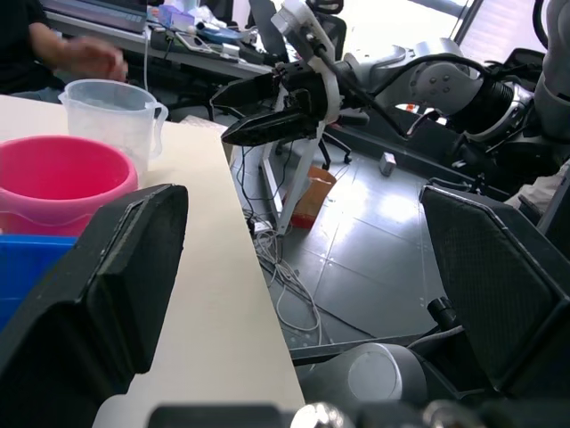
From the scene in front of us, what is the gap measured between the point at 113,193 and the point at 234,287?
0.488ft

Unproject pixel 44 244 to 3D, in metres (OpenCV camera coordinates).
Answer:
(-0.157, 0.021, 0.224)

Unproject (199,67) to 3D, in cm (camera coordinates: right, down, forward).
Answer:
(-25.9, -43.4, 103.6)

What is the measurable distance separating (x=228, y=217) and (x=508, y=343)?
393mm

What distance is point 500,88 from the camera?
1.128 feet

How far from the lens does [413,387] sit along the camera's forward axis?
0.374 meters

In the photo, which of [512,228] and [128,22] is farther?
[128,22]

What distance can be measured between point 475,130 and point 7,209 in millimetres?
424

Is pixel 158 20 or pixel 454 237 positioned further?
pixel 158 20

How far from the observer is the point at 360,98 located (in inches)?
13.52

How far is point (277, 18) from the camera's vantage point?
0.303 meters

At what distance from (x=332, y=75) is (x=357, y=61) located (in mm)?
40

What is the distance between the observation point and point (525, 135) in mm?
345

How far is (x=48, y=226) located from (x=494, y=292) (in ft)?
0.893

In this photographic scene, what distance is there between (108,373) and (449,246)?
7.9 centimetres

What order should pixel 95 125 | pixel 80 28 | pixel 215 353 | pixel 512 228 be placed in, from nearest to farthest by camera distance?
pixel 512 228 → pixel 215 353 → pixel 95 125 → pixel 80 28

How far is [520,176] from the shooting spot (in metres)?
0.364

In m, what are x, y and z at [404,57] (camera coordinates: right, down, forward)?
(0.119, -0.155, 0.345)

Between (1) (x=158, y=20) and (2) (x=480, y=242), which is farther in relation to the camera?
(1) (x=158, y=20)

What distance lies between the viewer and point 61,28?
95.1 centimetres

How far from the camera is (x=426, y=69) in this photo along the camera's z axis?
0.337 metres

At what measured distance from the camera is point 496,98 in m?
0.345

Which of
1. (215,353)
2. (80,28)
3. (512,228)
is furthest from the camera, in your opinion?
(80,28)
